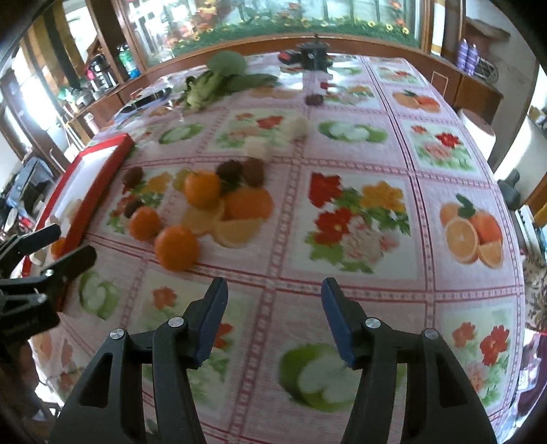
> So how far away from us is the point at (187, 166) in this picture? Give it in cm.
22.7 centimetres
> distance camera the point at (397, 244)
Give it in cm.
14.4 centimetres
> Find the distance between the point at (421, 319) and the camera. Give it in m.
0.112 metres
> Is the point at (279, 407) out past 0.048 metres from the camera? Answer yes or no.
yes
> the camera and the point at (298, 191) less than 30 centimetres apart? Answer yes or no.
yes
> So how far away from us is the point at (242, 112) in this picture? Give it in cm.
27.2 centimetres
